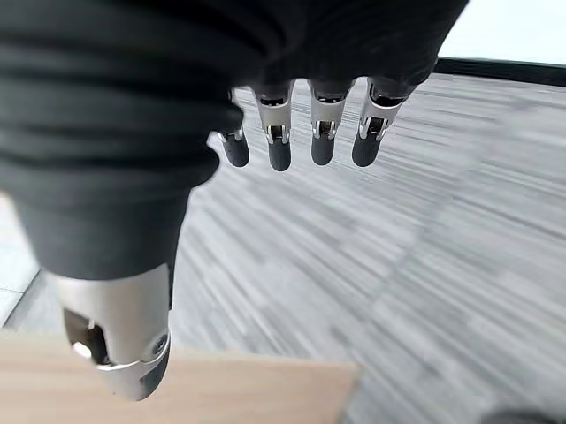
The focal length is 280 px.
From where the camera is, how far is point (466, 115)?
64.6cm

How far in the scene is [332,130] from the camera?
6.77 inches

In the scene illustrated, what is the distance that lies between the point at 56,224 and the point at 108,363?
3.9 cm

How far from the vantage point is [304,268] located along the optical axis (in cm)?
71.5

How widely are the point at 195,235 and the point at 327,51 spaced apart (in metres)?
0.975

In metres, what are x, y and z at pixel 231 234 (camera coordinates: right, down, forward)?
(-0.124, 0.030, 0.901)

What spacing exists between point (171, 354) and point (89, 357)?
0.547ft

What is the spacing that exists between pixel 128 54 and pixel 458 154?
0.742 m

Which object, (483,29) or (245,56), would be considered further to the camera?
(483,29)

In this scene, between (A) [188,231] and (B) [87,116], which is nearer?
(B) [87,116]

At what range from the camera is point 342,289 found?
64.4cm

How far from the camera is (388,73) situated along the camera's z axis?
7.1 centimetres

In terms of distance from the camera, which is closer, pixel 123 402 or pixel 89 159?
pixel 89 159

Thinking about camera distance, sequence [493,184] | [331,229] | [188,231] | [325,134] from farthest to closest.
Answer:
[188,231] → [331,229] → [493,184] → [325,134]

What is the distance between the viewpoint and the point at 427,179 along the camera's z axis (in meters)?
0.635

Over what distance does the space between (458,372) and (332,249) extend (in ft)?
1.103

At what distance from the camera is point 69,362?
160mm

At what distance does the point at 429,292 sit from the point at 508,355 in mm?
149

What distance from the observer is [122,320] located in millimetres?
64

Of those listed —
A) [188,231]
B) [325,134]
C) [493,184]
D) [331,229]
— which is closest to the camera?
[325,134]

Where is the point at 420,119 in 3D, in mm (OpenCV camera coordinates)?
(380, -266, 702)

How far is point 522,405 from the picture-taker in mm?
425

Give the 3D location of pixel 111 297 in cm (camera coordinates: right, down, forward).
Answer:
(-3.4, 1.6, 6.0)
